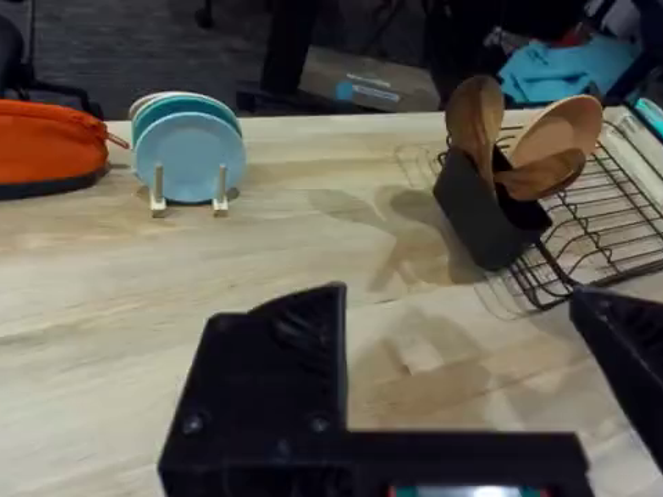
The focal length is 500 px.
**Give me the depth of the plate at pixel column 571, row 124. (Unit: centimetres)**
71 cm

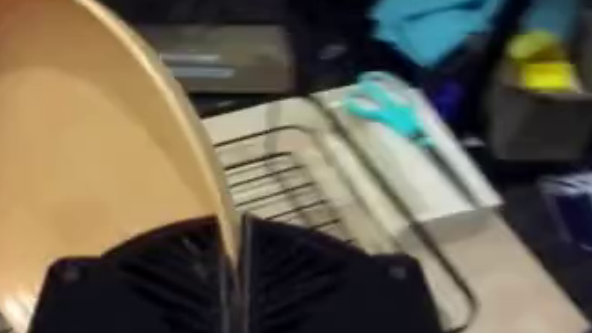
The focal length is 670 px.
**Give me the depth of the spot at column 380, row 204. (Unit: centimetres)**
72 cm

